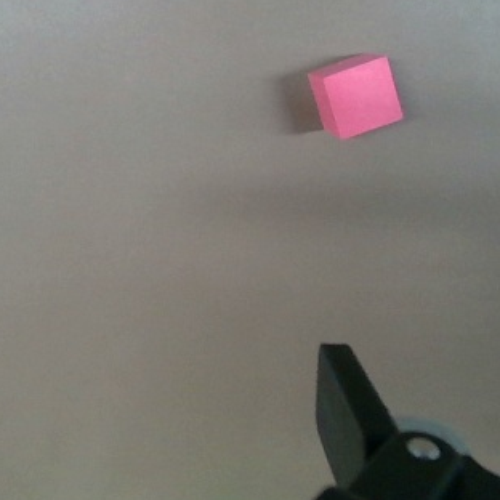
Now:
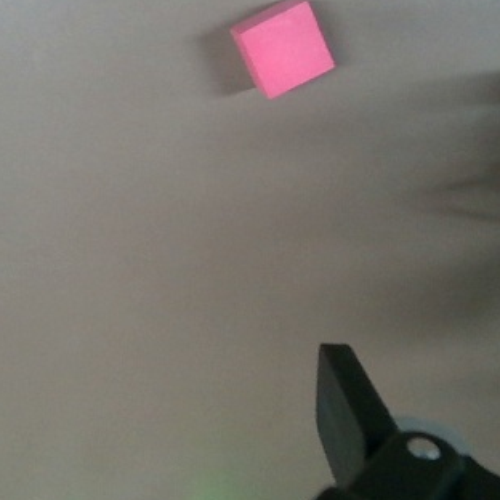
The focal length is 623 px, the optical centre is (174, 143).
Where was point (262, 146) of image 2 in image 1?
[321, 184]
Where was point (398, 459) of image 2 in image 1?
on the gripper
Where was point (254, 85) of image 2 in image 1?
[324, 127]
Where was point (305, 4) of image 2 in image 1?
[383, 59]
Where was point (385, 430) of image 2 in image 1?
on the gripper
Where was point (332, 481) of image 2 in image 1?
on the gripper
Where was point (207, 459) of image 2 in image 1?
[227, 482]
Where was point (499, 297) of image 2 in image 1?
out of view
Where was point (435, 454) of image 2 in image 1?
on the gripper
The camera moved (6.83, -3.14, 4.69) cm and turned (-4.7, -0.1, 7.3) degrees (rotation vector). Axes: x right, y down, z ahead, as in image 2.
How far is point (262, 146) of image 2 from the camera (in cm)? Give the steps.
Match in image 1: (321, 184)
Lens distortion: small
Corrected for the turn = (321, 184) rotated by (4.7, 0.1, -7.3) degrees = (323, 114)
Disparity in x = 323 - 262 = 61 px
Pixels from centre = 323 - 174 = 149 px
Depth = (focal length * move right - pixels from centre * move ahead) / disparity = (623 * 6.83 - 149 * 4.69) / 61 = (4255.09 - 698.81) / 61 = 3556.28 / 61 = 58.3 cm
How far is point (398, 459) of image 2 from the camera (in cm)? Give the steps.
Match in image 1: it moves with the camera, so can't triangulate
Depth by eye: about 10.2 cm
